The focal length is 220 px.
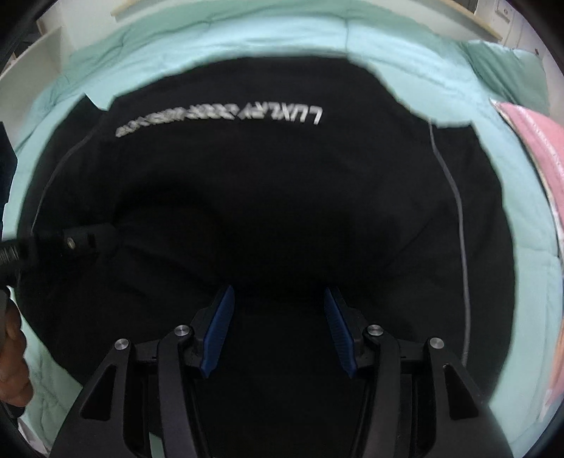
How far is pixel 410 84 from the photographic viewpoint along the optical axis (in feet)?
0.96

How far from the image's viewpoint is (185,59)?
331 millimetres

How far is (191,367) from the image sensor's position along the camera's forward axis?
0.201ft

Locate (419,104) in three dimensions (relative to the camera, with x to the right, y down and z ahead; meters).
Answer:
(0.245, -0.230, 0.272)

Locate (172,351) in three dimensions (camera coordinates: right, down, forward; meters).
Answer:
(-0.038, 0.041, 0.061)

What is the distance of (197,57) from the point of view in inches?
12.93

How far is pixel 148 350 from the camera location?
0.214ft

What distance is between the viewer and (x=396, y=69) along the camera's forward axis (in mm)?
312

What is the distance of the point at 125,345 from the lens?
0.200ft

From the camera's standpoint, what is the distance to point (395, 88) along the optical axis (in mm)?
285

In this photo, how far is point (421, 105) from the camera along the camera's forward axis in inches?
10.67
